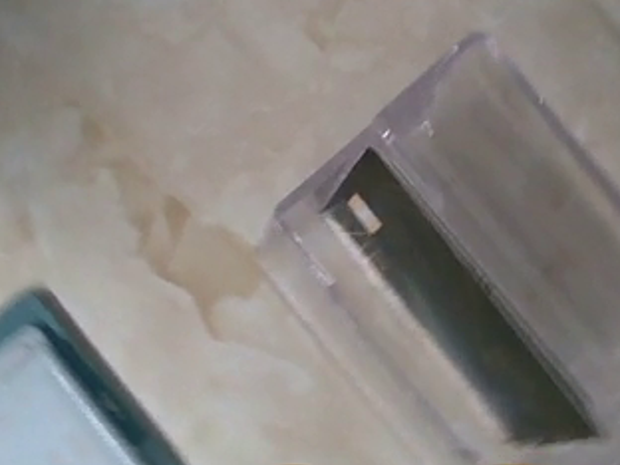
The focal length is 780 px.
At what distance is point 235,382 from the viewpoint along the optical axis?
0.242m

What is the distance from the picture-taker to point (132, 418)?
0.244m

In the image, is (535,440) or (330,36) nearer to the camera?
(535,440)

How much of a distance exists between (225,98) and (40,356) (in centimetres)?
9.5

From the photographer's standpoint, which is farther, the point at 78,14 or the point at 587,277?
the point at 78,14

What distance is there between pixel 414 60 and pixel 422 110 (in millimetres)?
16

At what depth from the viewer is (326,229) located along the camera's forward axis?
241mm

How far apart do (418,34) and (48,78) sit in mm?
117

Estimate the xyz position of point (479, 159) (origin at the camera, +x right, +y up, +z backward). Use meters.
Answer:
(0.052, 0.022, -0.236)

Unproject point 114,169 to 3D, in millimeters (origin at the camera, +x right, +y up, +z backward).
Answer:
(-60, 20, -250)

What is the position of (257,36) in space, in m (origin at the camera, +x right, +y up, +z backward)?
(-0.016, 0.061, -0.246)

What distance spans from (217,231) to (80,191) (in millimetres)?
45

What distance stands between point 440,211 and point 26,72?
13.7 cm

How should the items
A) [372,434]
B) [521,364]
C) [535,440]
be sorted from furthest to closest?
[372,434], [535,440], [521,364]

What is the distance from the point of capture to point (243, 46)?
24.6 centimetres

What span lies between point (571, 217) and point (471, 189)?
0.103ft

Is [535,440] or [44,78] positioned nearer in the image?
[535,440]

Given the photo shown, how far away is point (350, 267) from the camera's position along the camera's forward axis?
0.239 metres

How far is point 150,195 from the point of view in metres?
0.248

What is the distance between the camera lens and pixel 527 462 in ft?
0.755

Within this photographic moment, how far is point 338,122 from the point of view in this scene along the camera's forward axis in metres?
0.242

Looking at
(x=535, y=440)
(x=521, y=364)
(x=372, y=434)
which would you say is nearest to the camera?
(x=521, y=364)

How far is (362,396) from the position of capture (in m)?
0.237
